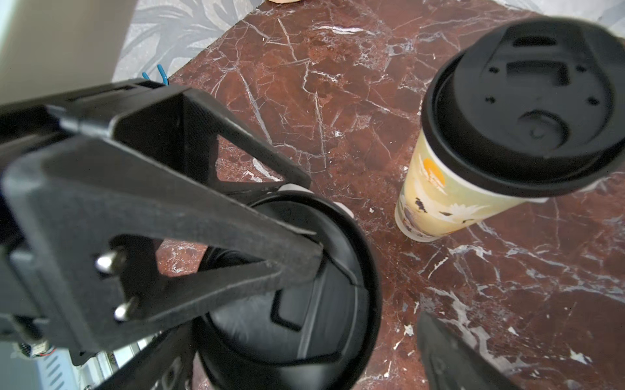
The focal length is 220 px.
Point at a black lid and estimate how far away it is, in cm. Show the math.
Position in the image: (524, 118)
Endpoints: (523, 21), (523, 196)
Size in the image = 196 - 21 = 175 px
Physical size: about 8.2 cm
Distance = focal length * physical size / size in the image = 220 * 8.2 / 175 = 10.3 cm
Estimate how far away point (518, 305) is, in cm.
22.1
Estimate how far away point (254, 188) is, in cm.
13.9
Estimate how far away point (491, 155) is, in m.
0.103
